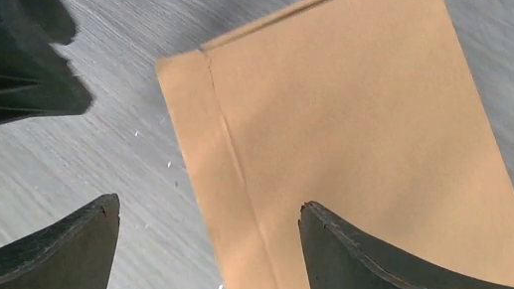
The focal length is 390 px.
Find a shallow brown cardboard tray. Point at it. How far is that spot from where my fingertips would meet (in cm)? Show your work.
Where the fingertips would meet: pixel (207, 207), depth ≈ 14.9 cm
Shallow brown cardboard tray: pixel (338, 101), depth ≈ 21.4 cm
Forward = object depth − fingertip depth = 21.4 − 14.9 = 6.5 cm
Right of the fingertips ≈ 7.1 cm
Down from the fingertips ≈ -5.0 cm
Distance = √(forward² + right² + down²) = √(6.5² + 7.1² + (-5.0)²) = 10.8 cm
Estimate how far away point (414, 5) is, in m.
0.20
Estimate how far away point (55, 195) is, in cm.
31.3
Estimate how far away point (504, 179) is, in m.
0.20
